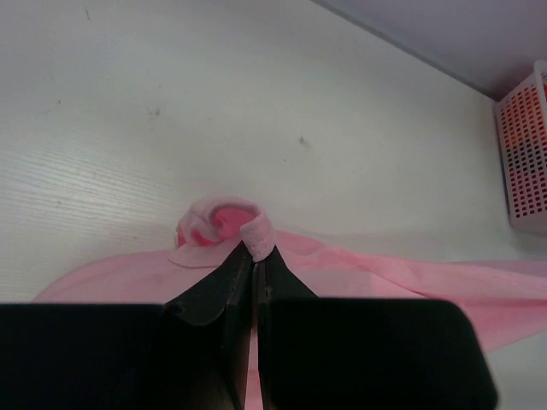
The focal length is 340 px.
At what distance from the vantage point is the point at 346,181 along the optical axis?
471 mm

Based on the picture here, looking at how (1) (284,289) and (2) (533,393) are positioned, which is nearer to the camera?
(1) (284,289)

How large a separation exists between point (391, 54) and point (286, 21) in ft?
0.70

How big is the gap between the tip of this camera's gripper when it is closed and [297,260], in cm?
22.5

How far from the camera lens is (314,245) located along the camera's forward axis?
407 millimetres

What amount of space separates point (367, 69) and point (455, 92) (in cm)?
23.0

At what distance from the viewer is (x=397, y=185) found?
51.5cm

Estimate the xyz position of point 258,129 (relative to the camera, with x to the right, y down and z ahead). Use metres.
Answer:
(-0.015, -0.104, 0.427)

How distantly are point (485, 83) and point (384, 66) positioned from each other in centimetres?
29.6

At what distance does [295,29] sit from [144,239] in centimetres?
38.1

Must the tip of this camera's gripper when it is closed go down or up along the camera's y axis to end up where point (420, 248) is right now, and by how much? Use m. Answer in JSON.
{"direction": "down", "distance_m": 0.040}

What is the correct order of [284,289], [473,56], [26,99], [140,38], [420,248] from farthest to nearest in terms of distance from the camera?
[473,56] > [420,248] > [140,38] > [26,99] > [284,289]

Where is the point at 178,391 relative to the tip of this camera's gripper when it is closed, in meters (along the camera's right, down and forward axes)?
(-0.006, 0.005, -0.109)

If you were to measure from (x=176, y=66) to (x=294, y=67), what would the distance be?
0.565ft

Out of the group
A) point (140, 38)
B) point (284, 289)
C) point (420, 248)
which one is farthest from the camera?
point (420, 248)

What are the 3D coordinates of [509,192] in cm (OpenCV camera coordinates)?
(46.2, -3.4, 63.5)

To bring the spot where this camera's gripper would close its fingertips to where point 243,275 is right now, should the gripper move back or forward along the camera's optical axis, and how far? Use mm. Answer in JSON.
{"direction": "back", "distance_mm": 48}

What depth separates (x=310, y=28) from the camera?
515 millimetres

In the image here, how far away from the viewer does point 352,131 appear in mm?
500

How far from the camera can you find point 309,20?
0.52 meters

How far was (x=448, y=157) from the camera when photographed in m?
0.59

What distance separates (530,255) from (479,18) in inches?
17.43

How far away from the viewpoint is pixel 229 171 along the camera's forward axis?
395mm

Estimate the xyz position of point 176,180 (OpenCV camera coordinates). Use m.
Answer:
(-0.102, -0.033, 0.365)

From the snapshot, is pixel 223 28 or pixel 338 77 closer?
pixel 223 28

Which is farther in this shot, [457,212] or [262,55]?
[457,212]

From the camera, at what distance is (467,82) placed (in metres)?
0.70
